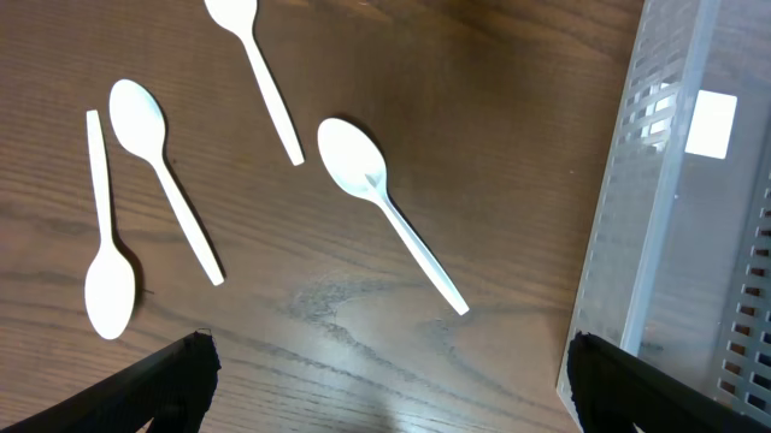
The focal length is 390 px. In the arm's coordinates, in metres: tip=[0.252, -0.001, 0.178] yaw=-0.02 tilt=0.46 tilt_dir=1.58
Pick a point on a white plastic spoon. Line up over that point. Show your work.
White plastic spoon: pixel (111, 286)
Spot straight below the gripper: (390, 264)
Offset right in the image ~ -0.204 m
Offset up in the image ~ -0.019 m
Image right, in the arm's axes = (cos(yaw), sin(yaw)) = (cos(-0.02), sin(-0.02)) = (1.000, -0.020)
Image up, in the arm's axes = (-sin(yaw), cos(yaw)) = (0.020, 1.000)
Move = offset right * image right + offset up * image up = -0.204 * (1.000, -0.020) + (-0.019) * (0.020, 1.000) = (-0.204, -0.015) m
New position = tip + move = (0.252, -0.001) + (-0.204, -0.015) = (0.048, -0.016) m
Length of the move = sqrt((-0.204)**2 + (-0.015)**2) = 0.205 m
Lined up before the move (within 0.02 m)? 0.205 >= 0.02, so no
